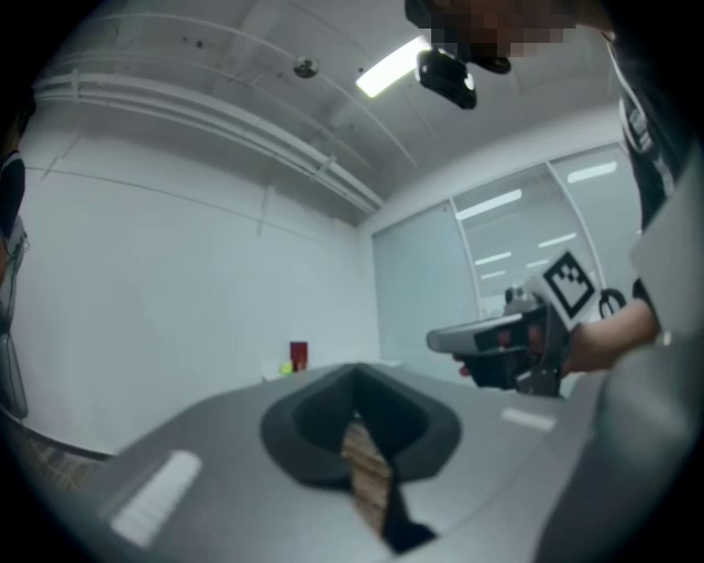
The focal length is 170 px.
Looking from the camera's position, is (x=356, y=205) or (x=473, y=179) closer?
(x=473, y=179)

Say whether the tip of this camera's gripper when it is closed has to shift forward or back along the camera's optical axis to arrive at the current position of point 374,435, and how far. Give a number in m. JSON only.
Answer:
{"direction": "back", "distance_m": 0.035}

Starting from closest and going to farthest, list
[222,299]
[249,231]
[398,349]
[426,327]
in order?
[222,299] < [249,231] < [426,327] < [398,349]

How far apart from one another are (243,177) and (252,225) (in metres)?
0.568

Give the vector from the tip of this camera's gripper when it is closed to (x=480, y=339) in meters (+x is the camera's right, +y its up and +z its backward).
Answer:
(0.116, -0.003, -0.025)

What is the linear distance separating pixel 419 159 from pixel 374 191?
79.0 centimetres

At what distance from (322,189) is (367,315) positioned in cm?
184.2

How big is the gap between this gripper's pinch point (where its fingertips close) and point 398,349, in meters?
1.743

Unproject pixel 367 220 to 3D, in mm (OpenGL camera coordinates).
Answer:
(207, 887, -2296)

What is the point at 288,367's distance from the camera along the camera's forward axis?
1211 millimetres

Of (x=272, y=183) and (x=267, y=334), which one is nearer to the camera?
(x=267, y=334)

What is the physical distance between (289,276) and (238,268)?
47.7cm

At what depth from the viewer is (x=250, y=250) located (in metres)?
1.303

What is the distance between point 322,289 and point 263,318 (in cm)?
69.6

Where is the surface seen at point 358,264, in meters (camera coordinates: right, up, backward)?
(0.062, 0.243, -2.277)

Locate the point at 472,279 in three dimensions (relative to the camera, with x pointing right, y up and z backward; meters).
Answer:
(1.042, 0.019, -1.274)

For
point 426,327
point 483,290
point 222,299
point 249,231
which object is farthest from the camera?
point 426,327

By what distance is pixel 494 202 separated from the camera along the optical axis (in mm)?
1199

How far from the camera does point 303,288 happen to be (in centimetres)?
161.4

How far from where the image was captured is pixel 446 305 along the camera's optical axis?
4.622 ft

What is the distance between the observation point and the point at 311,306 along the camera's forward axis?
1643 mm

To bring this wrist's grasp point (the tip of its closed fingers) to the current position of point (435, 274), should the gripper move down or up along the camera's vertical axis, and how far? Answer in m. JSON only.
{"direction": "up", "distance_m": 0.129}

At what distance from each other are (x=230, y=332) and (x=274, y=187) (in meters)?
1.515

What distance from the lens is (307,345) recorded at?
1.335 metres

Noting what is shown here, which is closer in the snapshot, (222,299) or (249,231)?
(222,299)

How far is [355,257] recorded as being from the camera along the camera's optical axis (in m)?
2.301

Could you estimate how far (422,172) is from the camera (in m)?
1.796
